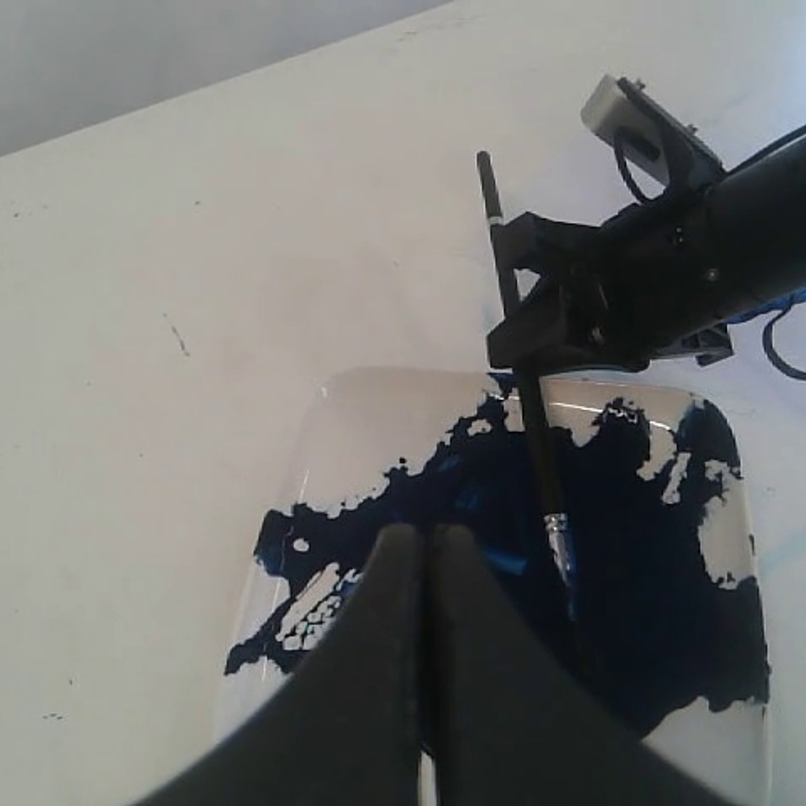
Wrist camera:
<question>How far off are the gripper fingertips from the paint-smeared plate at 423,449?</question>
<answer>The fingertips are 13.4 inches from the paint-smeared plate at 423,449.</answer>
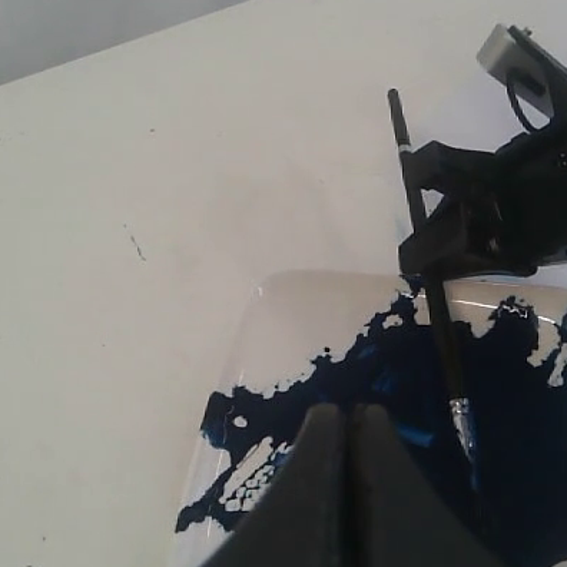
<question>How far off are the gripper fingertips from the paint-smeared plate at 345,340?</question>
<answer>The fingertips are 13.4 inches from the paint-smeared plate at 345,340.</answer>
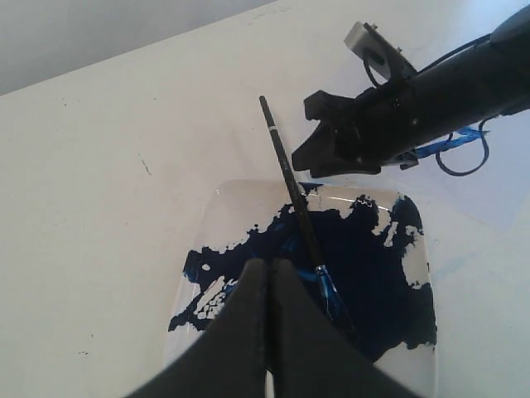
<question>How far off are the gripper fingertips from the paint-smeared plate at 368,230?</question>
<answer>The fingertips are 13.5 inches from the paint-smeared plate at 368,230.</answer>
